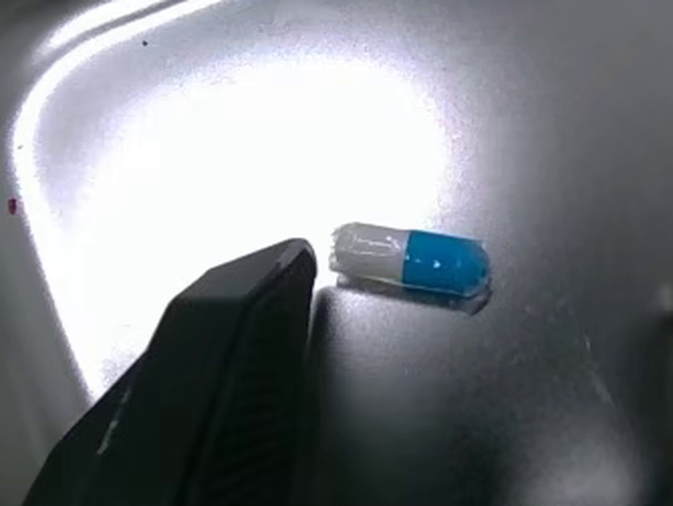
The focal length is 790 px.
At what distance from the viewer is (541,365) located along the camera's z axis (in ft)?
0.361

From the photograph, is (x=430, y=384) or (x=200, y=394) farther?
(x=430, y=384)

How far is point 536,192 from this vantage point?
11.7cm

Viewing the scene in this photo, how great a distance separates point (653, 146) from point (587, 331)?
0.032 metres

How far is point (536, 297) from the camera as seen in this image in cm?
11.3

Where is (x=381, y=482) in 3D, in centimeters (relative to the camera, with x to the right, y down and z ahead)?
(0.6, 3.1, 10.8)

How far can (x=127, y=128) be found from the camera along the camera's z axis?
4.99 inches

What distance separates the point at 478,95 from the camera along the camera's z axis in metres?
0.123

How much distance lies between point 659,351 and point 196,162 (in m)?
0.075

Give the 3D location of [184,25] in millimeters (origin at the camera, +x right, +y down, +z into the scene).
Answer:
(-24, -37, 130)

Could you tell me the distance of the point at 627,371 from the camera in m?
0.108

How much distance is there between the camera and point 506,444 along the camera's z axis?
10.7cm

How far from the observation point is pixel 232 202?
0.399 ft

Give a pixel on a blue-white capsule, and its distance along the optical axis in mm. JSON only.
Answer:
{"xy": [410, 261], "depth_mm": 110}

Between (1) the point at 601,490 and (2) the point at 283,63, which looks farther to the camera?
(2) the point at 283,63

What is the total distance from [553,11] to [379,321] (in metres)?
0.060

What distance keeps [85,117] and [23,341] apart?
0.117ft

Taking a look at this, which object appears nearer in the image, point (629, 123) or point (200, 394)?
point (200, 394)
